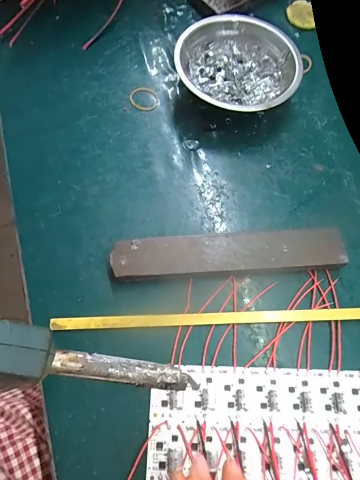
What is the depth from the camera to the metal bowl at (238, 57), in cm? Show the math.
Edges: (173, 63), (303, 63)
Actual size across the line of sight ≈ 13.7 cm
Size in the image = 303 - 173 = 130 px
Focal length ≈ 330 px
Distance = focal length · actual size / size in the image = 330 · 13.7 / 130 = 34.8 cm
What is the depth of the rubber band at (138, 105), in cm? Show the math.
Edges: (129, 99), (158, 99)
Actual size across the line of sight ≈ 3.1 cm
Size in the image = 158 - 129 = 29 px
Distance = focal length · actual size / size in the image = 330 · 3.1 / 29 = 35.3 cm
